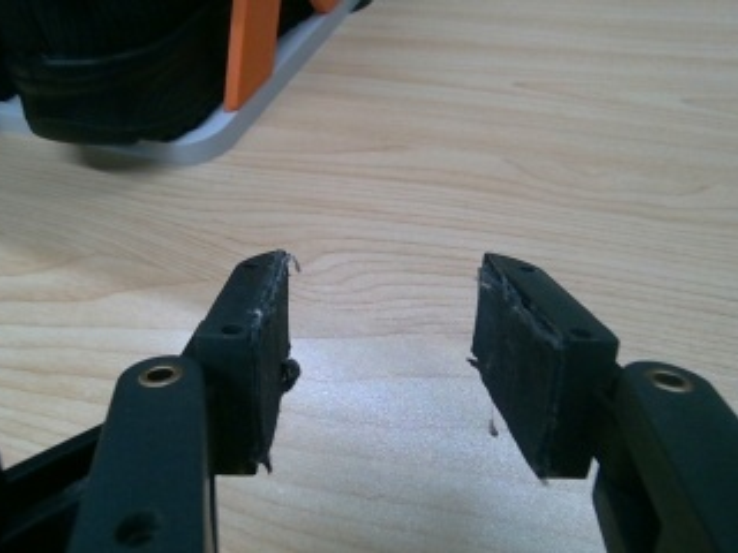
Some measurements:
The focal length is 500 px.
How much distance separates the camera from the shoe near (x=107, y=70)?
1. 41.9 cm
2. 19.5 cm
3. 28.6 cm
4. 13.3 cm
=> 2.
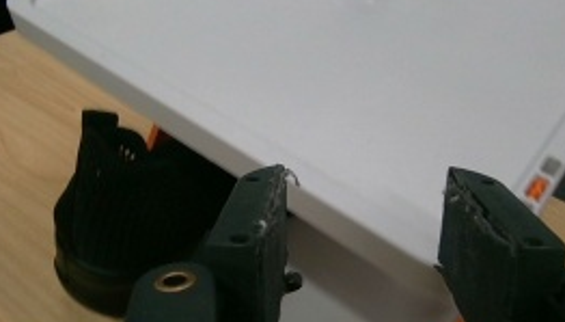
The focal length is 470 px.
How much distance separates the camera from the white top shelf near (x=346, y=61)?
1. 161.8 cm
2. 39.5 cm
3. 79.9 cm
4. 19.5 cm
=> 4.
